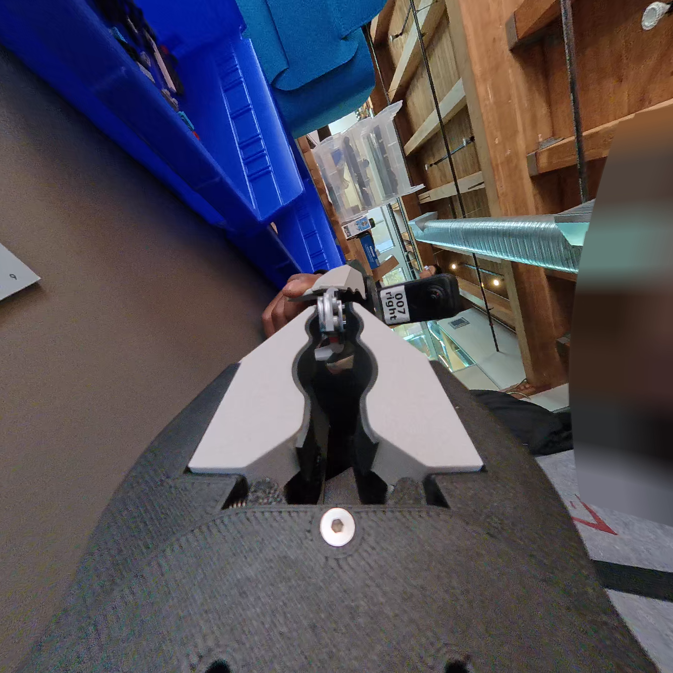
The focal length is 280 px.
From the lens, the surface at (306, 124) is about 50 cm away.
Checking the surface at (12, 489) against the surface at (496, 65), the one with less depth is the surface at (12, 489).
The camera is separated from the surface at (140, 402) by 14 cm.
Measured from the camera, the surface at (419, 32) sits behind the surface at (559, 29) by 128 cm.
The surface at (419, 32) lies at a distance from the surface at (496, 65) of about 179 cm.
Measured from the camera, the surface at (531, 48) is 287 cm away.
